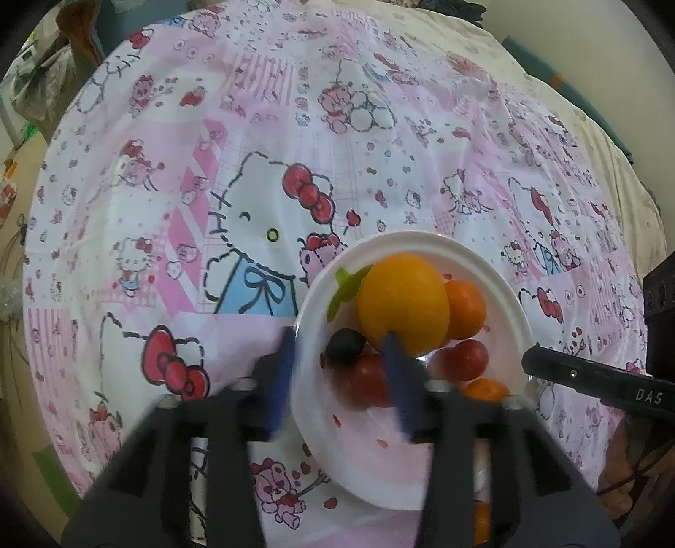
am i right that the spot at [235, 184] is further from camera than the spot at [538, 128]
Options: No | Yes
No
dist the spot at [538, 128] to the spot at [235, 184]?
Options: 0.962 m | 0.465 m | 1.384 m | 0.669 m
0.669 m
Which one's nearer, the spot at [228, 396] or the spot at [409, 252]?
Options: the spot at [409, 252] | the spot at [228, 396]
the spot at [228, 396]
what depth is the spot at [364, 436] at
Options: 0.138 m | 0.267 m
0.138 m
